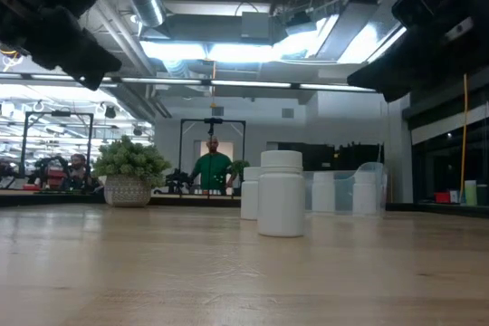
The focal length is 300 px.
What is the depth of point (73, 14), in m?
0.368
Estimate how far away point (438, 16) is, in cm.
30.9
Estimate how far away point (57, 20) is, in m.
0.312
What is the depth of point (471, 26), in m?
0.244
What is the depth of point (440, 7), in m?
0.270
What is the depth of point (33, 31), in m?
0.304
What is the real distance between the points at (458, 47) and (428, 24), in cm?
4.4
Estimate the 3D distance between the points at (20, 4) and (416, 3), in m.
0.438
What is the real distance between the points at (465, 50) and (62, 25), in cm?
40.8
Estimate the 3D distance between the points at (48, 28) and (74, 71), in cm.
5.4
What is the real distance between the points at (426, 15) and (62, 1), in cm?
41.5
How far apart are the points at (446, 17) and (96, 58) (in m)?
0.376
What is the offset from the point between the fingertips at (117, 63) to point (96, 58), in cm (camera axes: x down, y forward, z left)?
-0.3, -0.8, 2.0
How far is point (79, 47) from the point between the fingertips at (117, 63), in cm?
4.2
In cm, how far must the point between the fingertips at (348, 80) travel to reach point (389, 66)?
4.4
